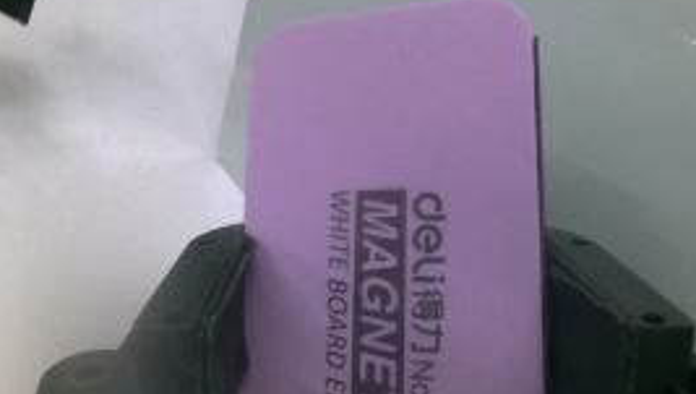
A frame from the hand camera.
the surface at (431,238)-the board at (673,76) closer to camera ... surface at (431,238)
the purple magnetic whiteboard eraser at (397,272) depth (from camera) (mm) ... 79
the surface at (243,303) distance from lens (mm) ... 84
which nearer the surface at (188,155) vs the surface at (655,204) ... surface at (655,204)
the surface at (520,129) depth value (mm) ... 81
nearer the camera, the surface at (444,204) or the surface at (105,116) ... surface at (444,204)
